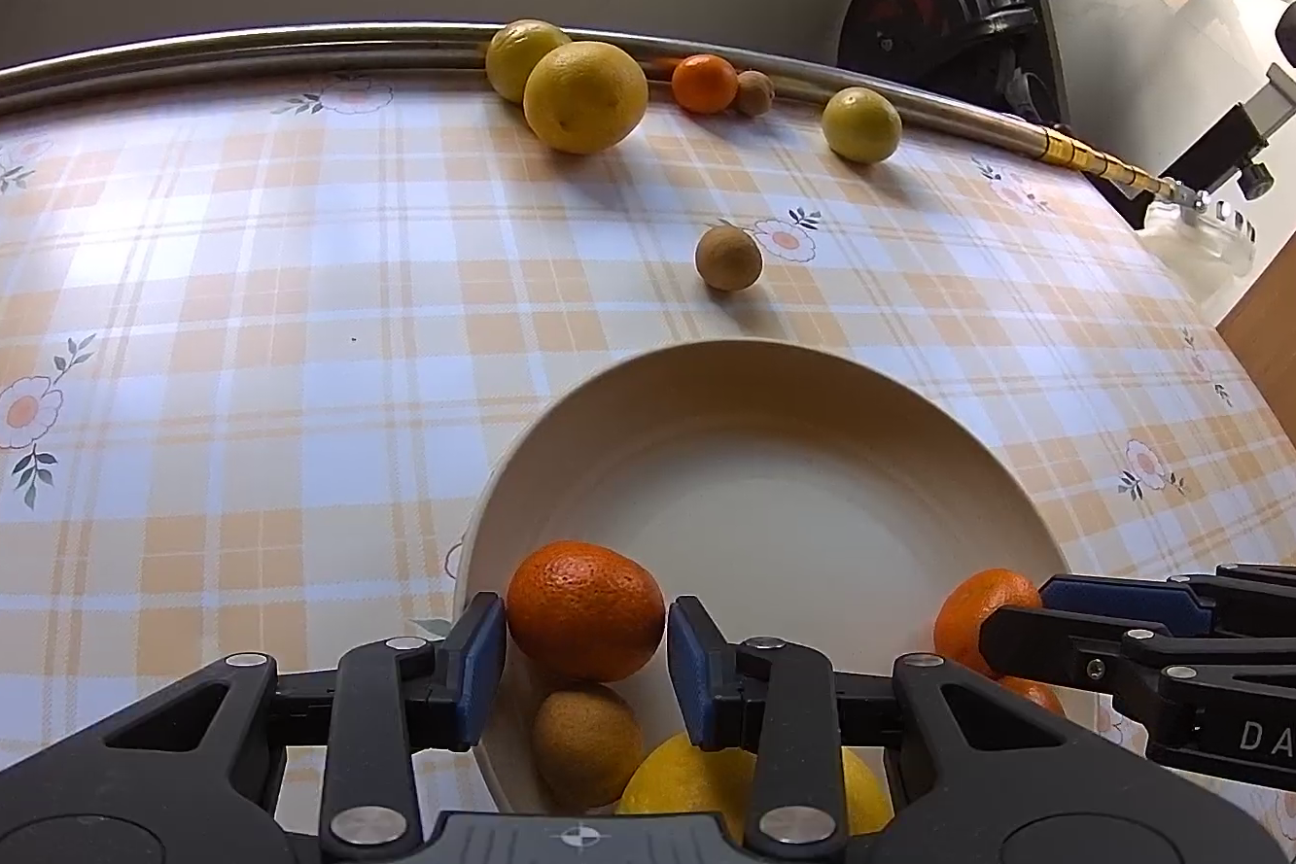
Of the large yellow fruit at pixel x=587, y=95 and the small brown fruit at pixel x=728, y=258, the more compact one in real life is the small brown fruit.
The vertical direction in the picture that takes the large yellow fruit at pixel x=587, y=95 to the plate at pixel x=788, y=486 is down.
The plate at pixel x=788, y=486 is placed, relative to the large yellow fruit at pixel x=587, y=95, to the right in this shot.
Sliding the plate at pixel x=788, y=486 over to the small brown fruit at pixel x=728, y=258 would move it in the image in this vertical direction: up.
